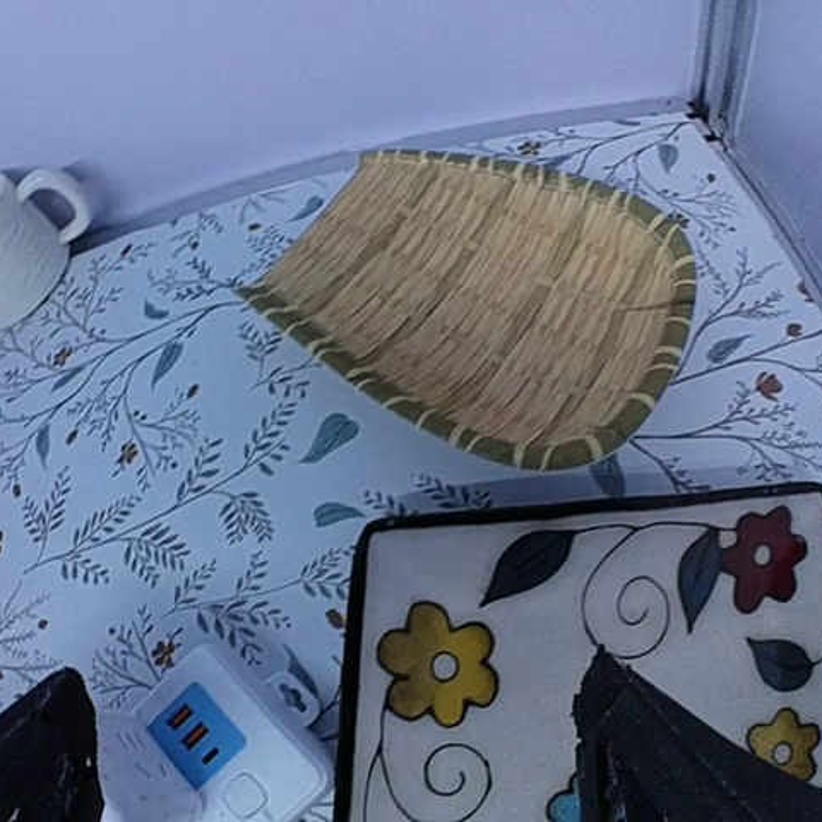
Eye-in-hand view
### Swiping the white power strip toward the gripper: left or right, from the camera's view?
Right

### Rotating the image by a half turn, which half holds the white power strip, left or right?
Right

### Suppose a robot drags the flowered square plate at (720, 591) a little to the left. Relative to the image, is that toward the centre or away from the centre?
Toward the centre

### Laying a cloth over one half of the frame, right or left, which half leaves the part of the flowered square plate at (720, 591) uncovered?
Left

